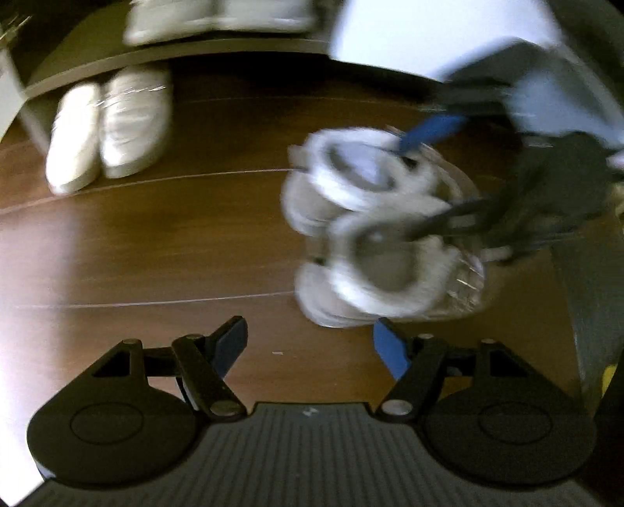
In this picture, how far from the camera is pixel (210, 495)?
Answer:
Pixel (210, 495) sits about 1.4 inches away.
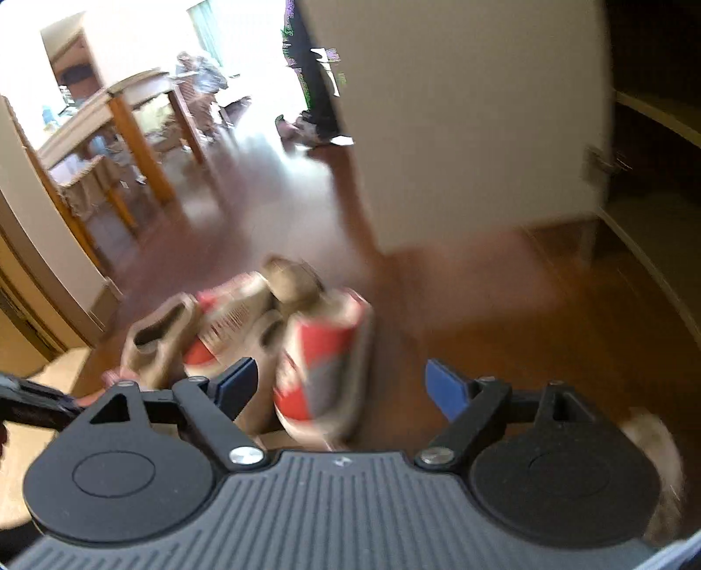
In this picture, how far from the camera is pixel (182, 326)?
Answer:
Pixel (182, 326) sits about 20.0 inches away.
